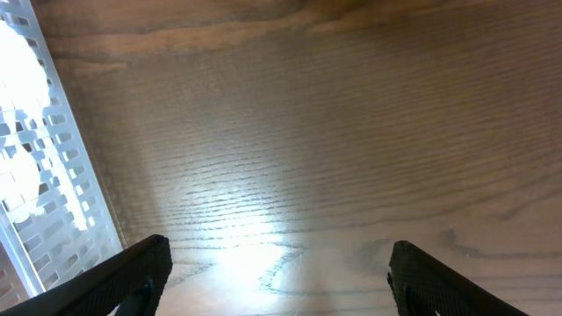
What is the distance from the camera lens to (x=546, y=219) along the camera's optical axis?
9.73 inches

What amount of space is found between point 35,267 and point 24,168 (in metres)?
0.065

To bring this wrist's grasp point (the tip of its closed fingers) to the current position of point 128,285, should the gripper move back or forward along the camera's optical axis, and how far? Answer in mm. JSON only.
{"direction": "back", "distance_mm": 23}

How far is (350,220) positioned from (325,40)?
15.0 cm

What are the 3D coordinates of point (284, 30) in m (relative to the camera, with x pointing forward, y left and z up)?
(0.209, -0.004, 0.093)

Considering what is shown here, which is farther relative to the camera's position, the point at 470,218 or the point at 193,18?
the point at 470,218

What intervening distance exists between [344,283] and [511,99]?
0.208 metres

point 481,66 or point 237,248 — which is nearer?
point 481,66

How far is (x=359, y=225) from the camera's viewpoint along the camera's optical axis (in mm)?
251

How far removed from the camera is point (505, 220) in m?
0.248

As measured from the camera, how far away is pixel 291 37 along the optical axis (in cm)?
21.0

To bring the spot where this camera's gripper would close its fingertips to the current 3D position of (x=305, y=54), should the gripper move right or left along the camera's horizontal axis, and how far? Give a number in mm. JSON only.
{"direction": "right", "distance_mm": 20}

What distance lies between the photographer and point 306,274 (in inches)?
10.44

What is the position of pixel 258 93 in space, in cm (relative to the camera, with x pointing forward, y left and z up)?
(22.1, 1.5, 4.9)

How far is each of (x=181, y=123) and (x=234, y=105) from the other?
46mm

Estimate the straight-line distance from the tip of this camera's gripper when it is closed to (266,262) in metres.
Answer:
0.180

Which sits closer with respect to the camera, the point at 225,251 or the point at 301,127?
the point at 301,127

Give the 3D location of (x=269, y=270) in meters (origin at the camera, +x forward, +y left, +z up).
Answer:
(0.265, 0.009, -0.106)

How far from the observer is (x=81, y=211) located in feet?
0.739

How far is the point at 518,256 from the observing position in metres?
0.258

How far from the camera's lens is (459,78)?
21.7cm

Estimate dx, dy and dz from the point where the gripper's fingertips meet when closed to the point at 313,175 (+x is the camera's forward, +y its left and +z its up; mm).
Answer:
(144, -30, 20)

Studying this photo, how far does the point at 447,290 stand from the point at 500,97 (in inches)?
8.65

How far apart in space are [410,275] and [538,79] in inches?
9.06

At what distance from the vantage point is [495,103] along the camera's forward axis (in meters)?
0.221
